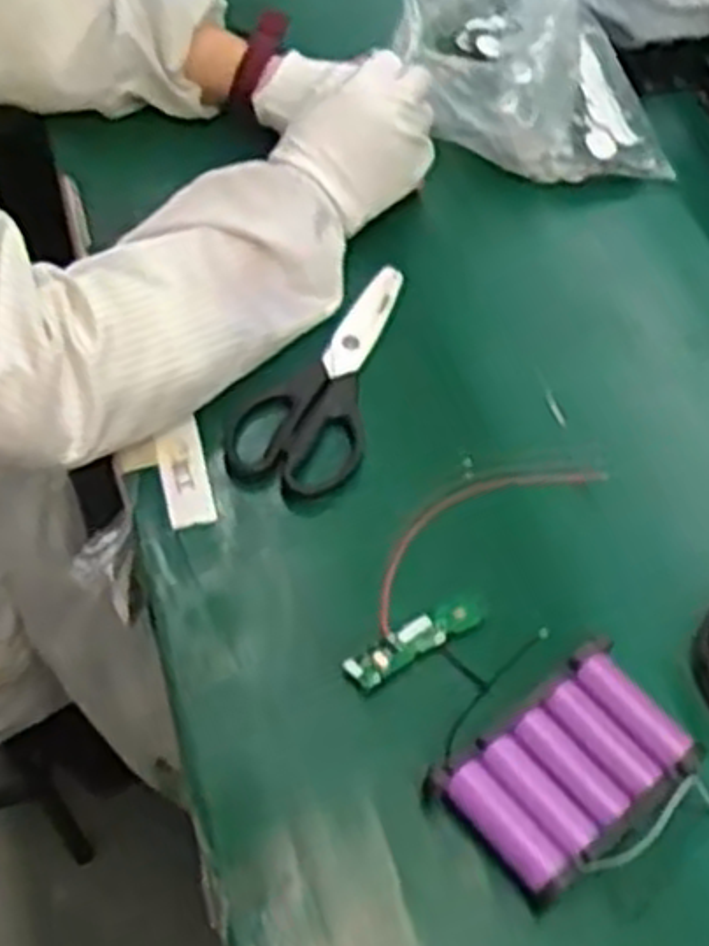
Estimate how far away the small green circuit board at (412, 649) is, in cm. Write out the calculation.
Edges: (350, 680), (475, 603)
True size ≈ 7.6 cm
Size in pixels = √((475 − 350)² + (680 − 603)²) = 147 px
Focal length ≈ 1180 px
Distance = focal length × true size / size in pixels = 1180 × 7.6 / 147 = 61.0 cm
